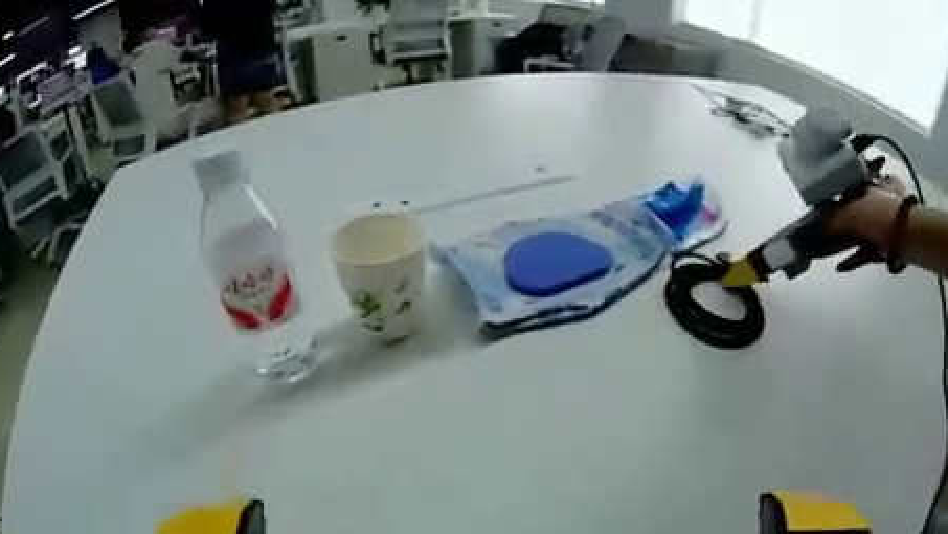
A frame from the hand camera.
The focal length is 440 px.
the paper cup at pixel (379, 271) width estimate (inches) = 2.4
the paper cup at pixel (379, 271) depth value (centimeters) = 28.3
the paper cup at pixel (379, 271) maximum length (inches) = 3.7
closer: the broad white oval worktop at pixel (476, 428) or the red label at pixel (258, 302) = red label
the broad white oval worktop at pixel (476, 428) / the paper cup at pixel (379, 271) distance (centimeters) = 12.0
